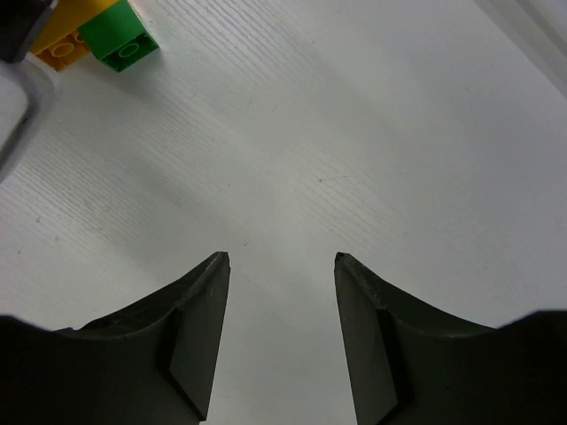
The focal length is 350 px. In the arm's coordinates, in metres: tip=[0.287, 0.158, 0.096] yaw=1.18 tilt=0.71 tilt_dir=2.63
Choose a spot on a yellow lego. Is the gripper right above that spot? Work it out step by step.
Yellow lego: at (59, 46)
Where the gripper would land: (268, 220)
Error right in the picture ~ -0.122 m
Error up in the picture ~ 0.109 m
Picture right, in the arm's axes = (cos(yaw), sin(yaw)) = (cos(1.18), sin(1.18)) = (0.381, 0.925)
Picture up, in the arm's axes = (-sin(yaw), cos(yaw)) = (-0.925, 0.381)
Move = error right * picture right + error up * picture up = -0.122 * (0.381, 0.925) + 0.109 * (-0.925, 0.381) = (-0.147, -0.071) m
Target = tip + move = (0.287, 0.158) + (-0.147, -0.071) = (0.140, 0.087) m
Length of the move = sqrt((-0.147)**2 + (-0.071)**2) = 0.163 m
Lined up (within 0.02 m)? 0.163 >= 0.02, so no
